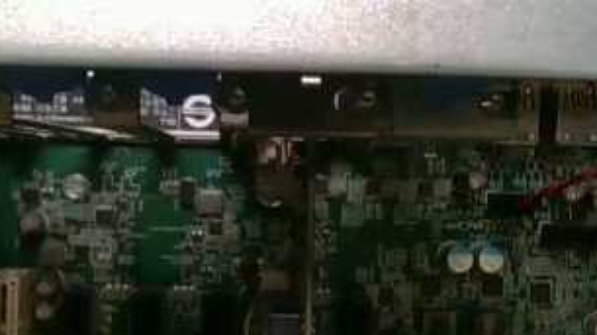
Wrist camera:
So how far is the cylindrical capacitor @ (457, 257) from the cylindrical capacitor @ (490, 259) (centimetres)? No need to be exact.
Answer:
1 cm
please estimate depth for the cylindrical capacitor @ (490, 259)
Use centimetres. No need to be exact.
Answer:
23 cm
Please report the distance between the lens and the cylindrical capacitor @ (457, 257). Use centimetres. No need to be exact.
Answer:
23 cm
